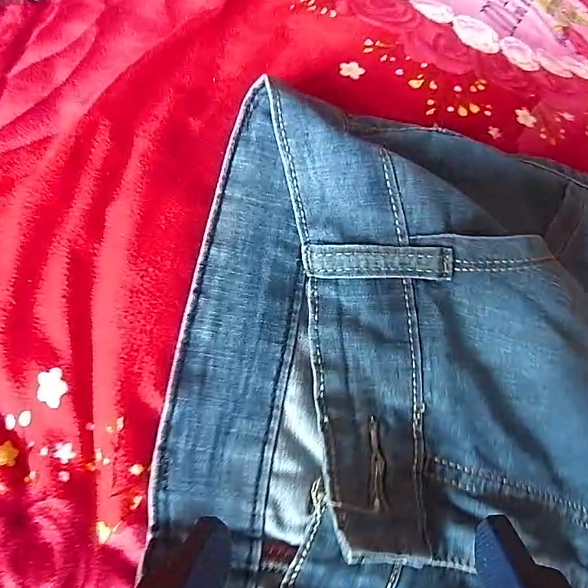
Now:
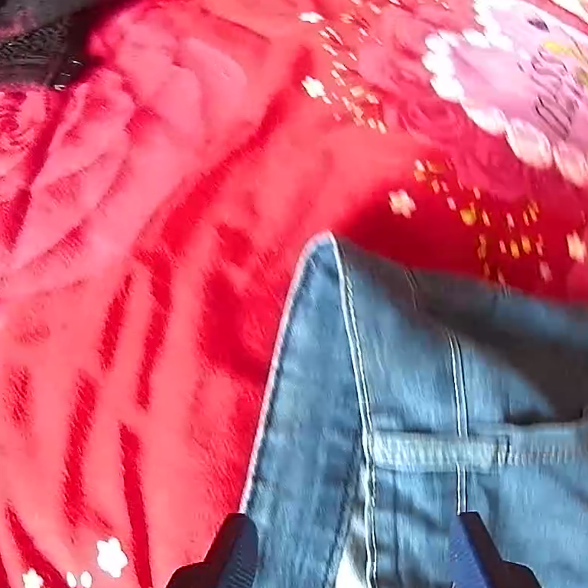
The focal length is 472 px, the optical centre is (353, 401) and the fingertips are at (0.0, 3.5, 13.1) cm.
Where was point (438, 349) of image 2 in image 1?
[369, 161]
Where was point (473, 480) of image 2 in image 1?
[420, 289]
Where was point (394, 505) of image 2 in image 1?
[339, 320]
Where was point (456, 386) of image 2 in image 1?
[392, 196]
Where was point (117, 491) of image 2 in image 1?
[61, 317]
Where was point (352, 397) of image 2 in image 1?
[292, 216]
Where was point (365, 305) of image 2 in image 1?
[296, 123]
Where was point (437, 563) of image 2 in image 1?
[392, 382]
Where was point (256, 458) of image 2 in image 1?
[199, 272]
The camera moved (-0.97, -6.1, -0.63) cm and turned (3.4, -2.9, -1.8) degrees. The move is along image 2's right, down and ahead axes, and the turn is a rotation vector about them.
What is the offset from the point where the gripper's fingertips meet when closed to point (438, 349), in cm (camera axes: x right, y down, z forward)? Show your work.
Match in image 1: (369, 161)
Lens distortion: too large to triangulate
Depth ≈ 17.5 cm
Right of the camera = (x − centre x) × depth ÷ focal length = (438 − 353) × 17.5 ÷ 472 = 3.2 cm
Down from the camera = (y − centre y) × depth ÷ focal length = (349 − 401) × 17.5 ÷ 472 = -1.9 cm
Offset = (right, down, depth) − fingertips = (3.2, -1.9, 17.5) − (0.0, 3.5, 13.1) = (3.2, -5.4, 4.4) cm
Would closing now pinch that exact spot? no
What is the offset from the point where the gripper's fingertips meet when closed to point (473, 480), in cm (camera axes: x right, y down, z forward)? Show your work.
Match in image 1: (420, 289)
Lens distortion: small
Without the rotation = (420, 289) rotated by (-3.4, 2.9, 1.8) degrees = (447, 320)
Shift in y = 320 − 480 = -160 px
Pixels from centre = 320 − 401 = -81 px
Depth = (focal length × move down − pixels from centre × move ahead) ÷ shift = (472 × (-6.1) − (-81) × (-0.63)) ÷ (-160) = (-2879.2 − 51.03) ÷ (-160) = -2930.23 ÷ (-160) = 18.3 cm
Right of the camera ≈ 4.8 cm
Down from the camera ≈ 3.2 cm
Offset = (right, down, depth) − fingertips = (4.8, 3.2, 18.3) − (0.0, 3.5, 13.1) = (4.8, -0.3, 5.2) cm
Would closing now pinch that exact spot? no
